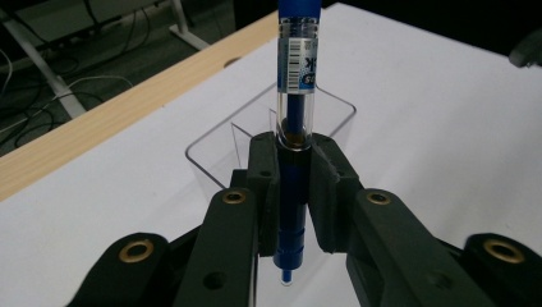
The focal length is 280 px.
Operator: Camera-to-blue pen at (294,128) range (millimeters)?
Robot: around 87mm
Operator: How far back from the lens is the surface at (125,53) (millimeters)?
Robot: around 1675mm
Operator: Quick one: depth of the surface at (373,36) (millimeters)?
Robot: around 456mm
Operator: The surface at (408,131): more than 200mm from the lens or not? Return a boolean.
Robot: true
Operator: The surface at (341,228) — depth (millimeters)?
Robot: around 82mm
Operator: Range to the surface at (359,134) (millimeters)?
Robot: around 324mm
